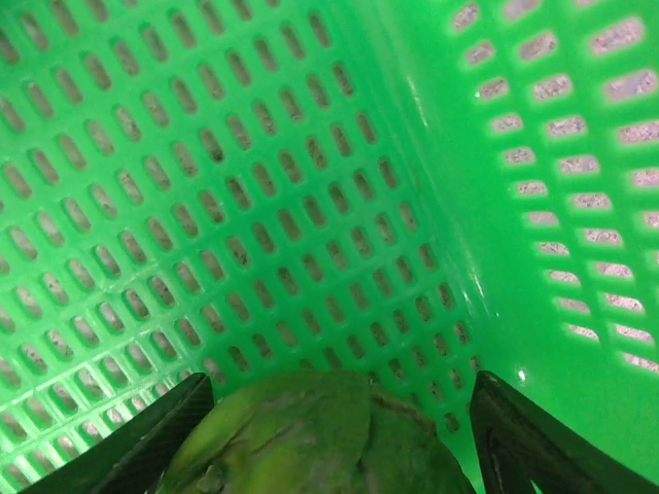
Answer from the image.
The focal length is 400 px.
Query: I'd like the distance from the camera to the spot at x=469, y=334.
Result: 10.5cm.
Query: Can you tell how far the spot at x=280, y=167 is from the camera?
Result: 9.1cm.
Query: Depth comparison between the spot at x=412, y=353 and the spot at x=508, y=173: which is farther?
Result: The spot at x=412, y=353.
Query: What's the camera's distance to the spot at x=18, y=256?
Result: 8.8cm.
Query: Can you estimate how far the spot at x=412, y=353 is from the spot at x=280, y=167?
Result: 5.7cm.
Query: What distance separates the spot at x=598, y=316 from the camera?
Result: 8.3cm.
Query: I need the actual distance from the spot at x=508, y=173 to the spot at x=598, y=316, not the on-screen one.
Result: 3.5cm.
